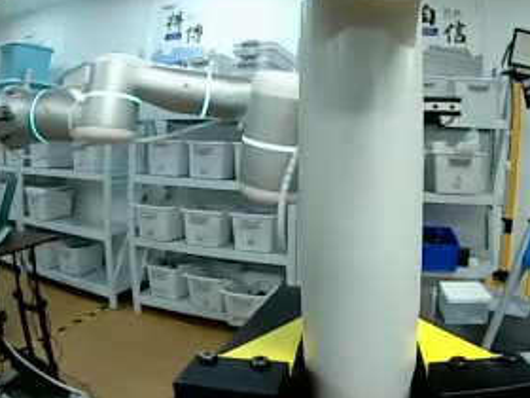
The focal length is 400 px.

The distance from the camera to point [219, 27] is 2.93 meters.
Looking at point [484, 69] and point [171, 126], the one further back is point [171, 126].
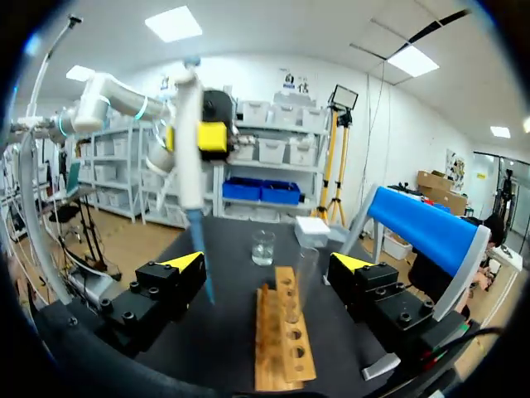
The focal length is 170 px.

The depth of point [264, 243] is 0.45 meters.
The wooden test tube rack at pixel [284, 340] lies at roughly 0.17 meters from the camera.
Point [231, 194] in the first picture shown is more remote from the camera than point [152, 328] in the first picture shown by 0.41 meters.
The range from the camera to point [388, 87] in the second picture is 2.06 meters.
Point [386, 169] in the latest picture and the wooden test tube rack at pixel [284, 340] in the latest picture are 2.98 meters apart.
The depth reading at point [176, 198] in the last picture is 2.26 meters.
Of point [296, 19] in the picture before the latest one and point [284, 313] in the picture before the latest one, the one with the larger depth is point [296, 19] in the picture before the latest one.
